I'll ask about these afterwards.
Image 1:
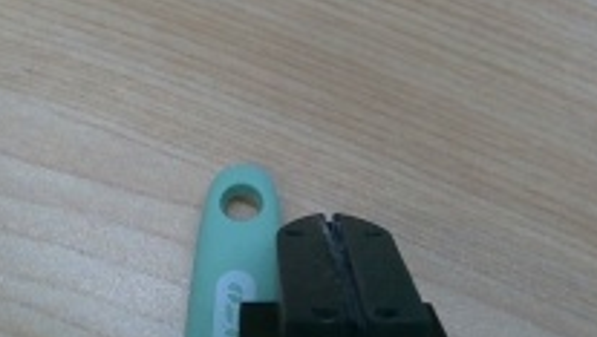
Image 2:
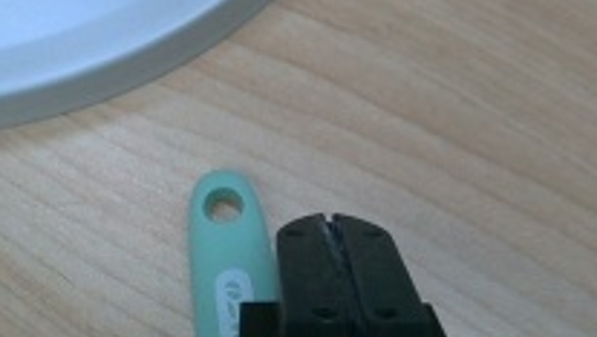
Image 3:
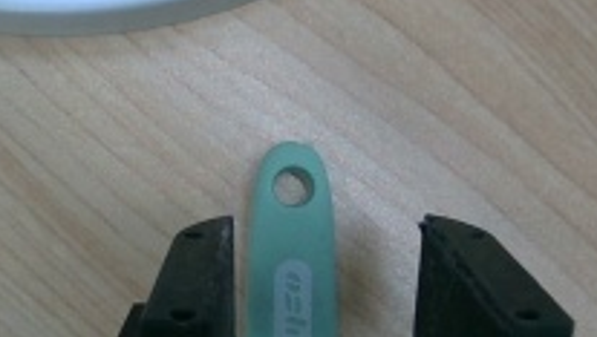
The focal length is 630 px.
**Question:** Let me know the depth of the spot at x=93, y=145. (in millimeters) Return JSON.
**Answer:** {"result_mm": 123}

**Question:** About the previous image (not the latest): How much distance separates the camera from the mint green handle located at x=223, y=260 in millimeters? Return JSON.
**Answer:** {"result_mm": 110}

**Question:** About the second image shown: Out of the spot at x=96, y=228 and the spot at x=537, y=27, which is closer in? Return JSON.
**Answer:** {"result": "spot at x=96, y=228"}

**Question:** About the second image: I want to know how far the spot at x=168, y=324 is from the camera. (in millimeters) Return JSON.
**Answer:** {"result_mm": 123}

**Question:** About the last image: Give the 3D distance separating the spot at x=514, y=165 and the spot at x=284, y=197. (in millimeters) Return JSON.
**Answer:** {"result_mm": 49}

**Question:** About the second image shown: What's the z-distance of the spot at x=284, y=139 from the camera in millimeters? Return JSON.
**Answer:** {"result_mm": 140}

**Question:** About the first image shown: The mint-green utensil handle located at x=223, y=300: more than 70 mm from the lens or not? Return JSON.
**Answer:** {"result": true}

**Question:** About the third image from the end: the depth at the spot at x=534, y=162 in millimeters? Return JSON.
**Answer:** {"result_mm": 134}

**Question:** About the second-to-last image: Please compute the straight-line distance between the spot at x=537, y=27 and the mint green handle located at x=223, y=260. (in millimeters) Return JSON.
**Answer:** {"result_mm": 94}

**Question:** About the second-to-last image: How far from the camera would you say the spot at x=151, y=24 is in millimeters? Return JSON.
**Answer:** {"result_mm": 139}

